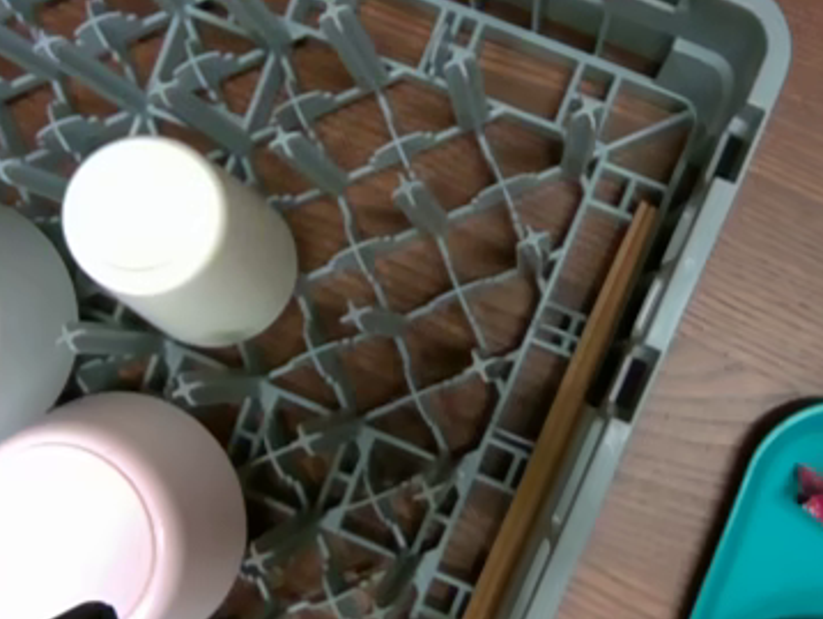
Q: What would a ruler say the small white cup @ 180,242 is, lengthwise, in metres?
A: 0.101
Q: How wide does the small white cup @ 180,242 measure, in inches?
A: 2.4
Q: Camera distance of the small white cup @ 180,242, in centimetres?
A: 26.2
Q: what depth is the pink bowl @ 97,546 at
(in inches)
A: 11.5
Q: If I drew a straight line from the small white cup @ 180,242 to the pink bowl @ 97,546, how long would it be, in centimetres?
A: 12.6
